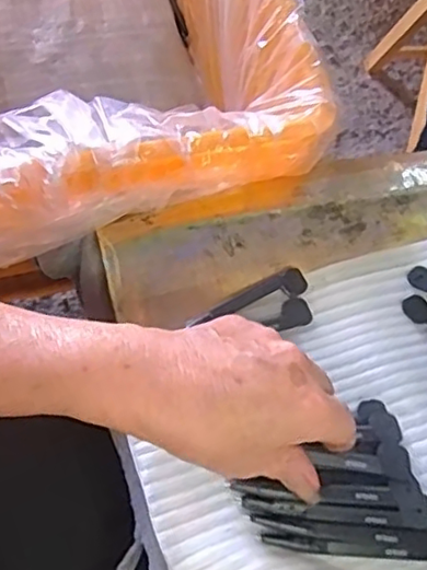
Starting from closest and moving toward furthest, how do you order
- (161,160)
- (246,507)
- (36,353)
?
(36,353) < (246,507) < (161,160)

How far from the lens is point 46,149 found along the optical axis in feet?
1.296

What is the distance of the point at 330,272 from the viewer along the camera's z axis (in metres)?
0.442

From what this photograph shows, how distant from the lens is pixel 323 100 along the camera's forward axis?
0.446 metres

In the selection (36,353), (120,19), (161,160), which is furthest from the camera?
(120,19)

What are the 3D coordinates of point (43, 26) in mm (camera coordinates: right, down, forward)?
(-177, -270, 633)

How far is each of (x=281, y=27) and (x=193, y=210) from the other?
152mm

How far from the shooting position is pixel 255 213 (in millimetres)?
451

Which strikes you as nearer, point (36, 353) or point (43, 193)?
point (36, 353)

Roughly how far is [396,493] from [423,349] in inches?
3.53

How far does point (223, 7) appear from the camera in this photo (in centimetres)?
52.7

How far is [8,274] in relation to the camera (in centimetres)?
43.2

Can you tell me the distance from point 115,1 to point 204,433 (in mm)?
521

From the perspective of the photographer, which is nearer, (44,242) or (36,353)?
(36,353)

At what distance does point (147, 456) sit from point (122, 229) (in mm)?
145

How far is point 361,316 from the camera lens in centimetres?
43.5

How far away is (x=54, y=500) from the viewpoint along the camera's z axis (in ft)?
1.437

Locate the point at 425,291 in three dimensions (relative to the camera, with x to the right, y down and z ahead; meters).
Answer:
(0.132, 0.000, 0.450)

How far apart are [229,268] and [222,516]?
14.1 cm

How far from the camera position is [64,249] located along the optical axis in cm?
43.1

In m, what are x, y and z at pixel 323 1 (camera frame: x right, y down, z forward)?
(0.212, -0.540, 1.209)

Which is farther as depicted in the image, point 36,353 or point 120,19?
point 120,19

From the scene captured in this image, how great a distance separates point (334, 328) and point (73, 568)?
0.747 ft
